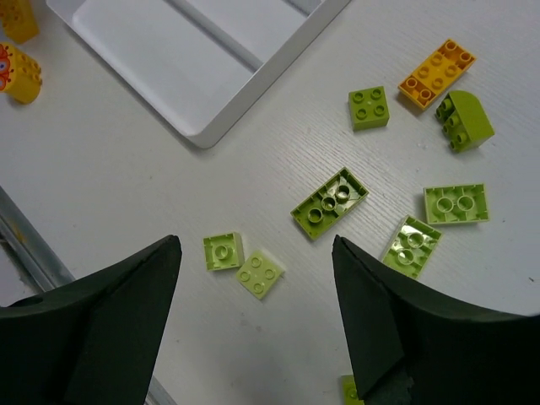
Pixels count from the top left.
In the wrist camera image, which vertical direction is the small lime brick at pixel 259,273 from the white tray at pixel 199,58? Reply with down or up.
down
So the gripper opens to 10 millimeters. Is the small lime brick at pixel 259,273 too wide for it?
Yep.
